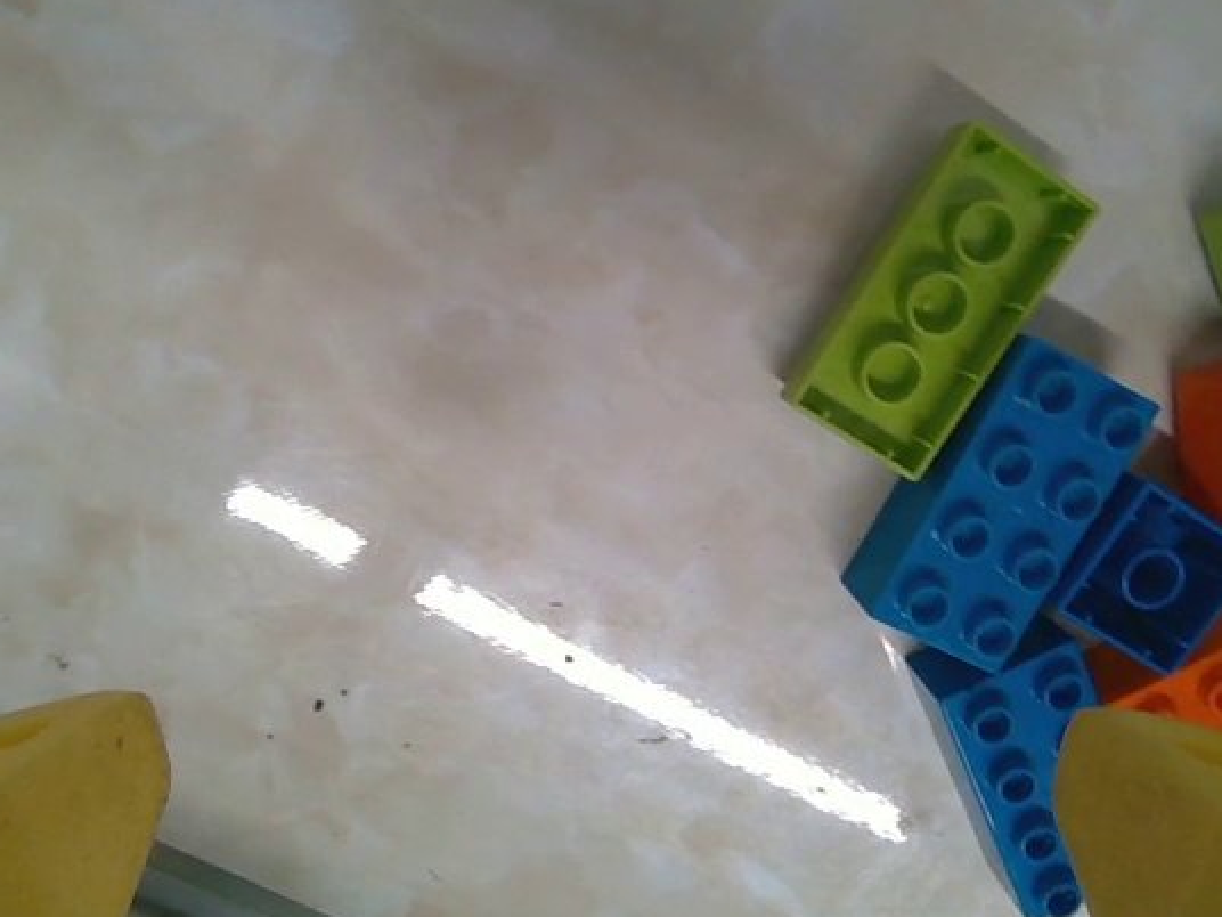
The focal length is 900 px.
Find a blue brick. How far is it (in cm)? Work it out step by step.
Location: (963, 557)
Edge pixels: (912, 636), (1082, 363)
Size in the image = sqrt((1082 - 912)**2 + (636 - 363)**2) = 322 px
Actual size ~ 6.3 cm
Distance from the camera = focal length * actual size / size in the image = 900 * 6.3 / 322 = 17.6 cm
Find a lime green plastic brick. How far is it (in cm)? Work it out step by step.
Location: (922, 329)
Edge pixels: (849, 436), (1032, 160)
Size in the image = sqrt((1032 - 849)**2 + (436 - 160)**2) = 331 px
Actual size ~ 6.2 cm
Distance from the camera = focal length * actual size / size in the image = 900 * 6.2 / 331 = 16.9 cm
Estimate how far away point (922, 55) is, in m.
0.176
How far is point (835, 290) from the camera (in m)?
0.185
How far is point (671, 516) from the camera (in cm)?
19.4
